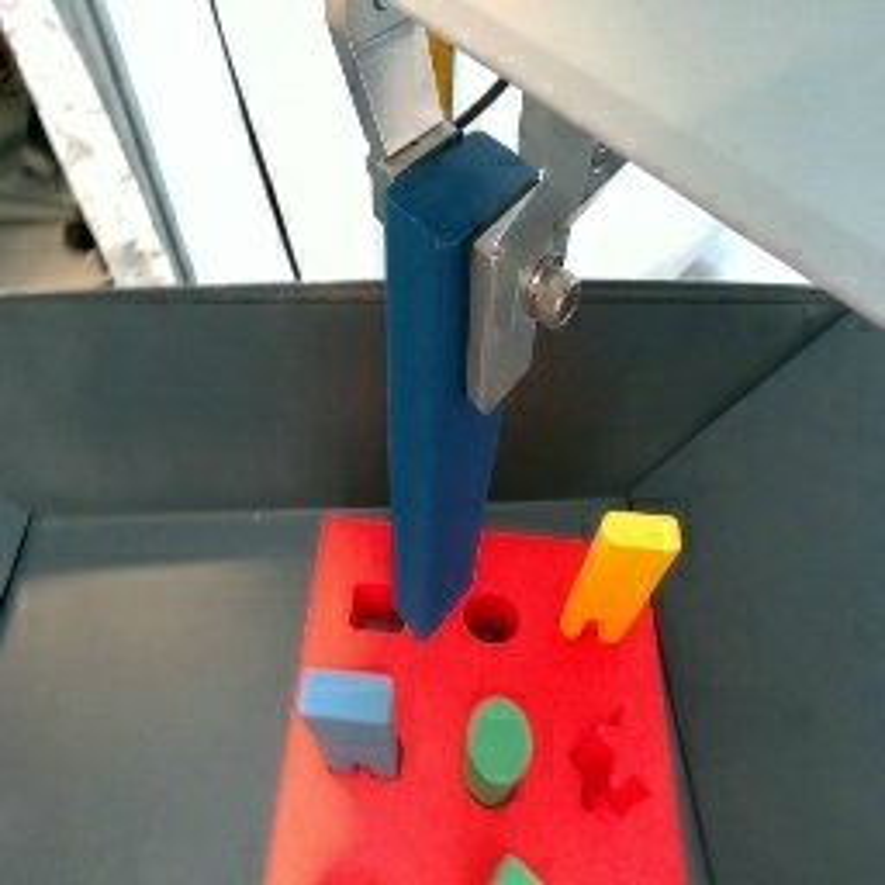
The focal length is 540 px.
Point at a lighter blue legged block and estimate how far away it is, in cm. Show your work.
Location: (347, 713)
Opposite edges: (305, 722), (392, 722)
Span in the image = 392 − 305 = 87 px
True span ≈ 4.0 cm
Depth = focal length × true span / span in the image = 540 × 4.0 / 87 = 24.8 cm
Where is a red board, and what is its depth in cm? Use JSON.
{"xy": [596, 800], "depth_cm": 29.5}
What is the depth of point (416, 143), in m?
0.136
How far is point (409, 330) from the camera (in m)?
0.142
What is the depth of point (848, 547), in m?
0.328
